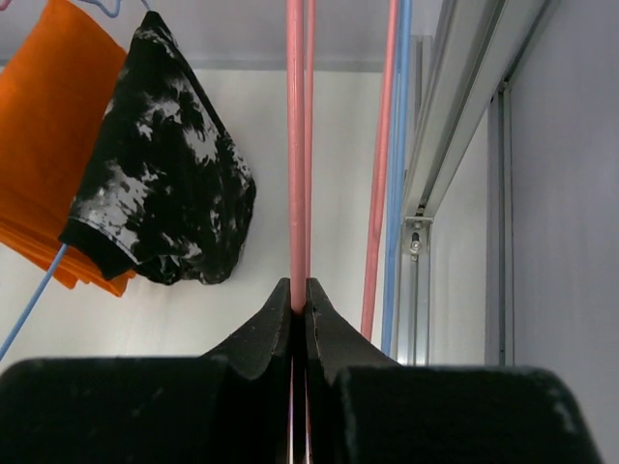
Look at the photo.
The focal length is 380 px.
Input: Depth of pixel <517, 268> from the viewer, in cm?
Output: 51.3
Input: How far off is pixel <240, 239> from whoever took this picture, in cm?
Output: 53.1
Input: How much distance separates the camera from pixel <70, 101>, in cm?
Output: 40.1
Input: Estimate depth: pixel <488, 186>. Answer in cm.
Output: 55.2
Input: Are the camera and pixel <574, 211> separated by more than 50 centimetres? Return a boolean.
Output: false
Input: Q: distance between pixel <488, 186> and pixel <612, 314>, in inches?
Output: 11.3
